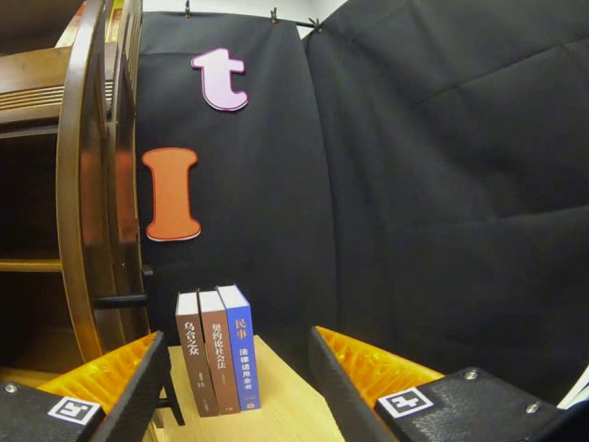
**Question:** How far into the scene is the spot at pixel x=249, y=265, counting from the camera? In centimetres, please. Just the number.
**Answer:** 99.8

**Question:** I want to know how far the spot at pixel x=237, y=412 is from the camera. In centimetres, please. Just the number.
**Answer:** 50.7

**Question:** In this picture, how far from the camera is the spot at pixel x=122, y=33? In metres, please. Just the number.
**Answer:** 0.374

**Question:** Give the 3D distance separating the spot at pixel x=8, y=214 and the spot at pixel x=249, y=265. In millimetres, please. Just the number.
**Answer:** 781

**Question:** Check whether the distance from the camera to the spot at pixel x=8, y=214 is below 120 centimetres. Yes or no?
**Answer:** Yes

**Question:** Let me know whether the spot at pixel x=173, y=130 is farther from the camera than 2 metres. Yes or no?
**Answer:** No

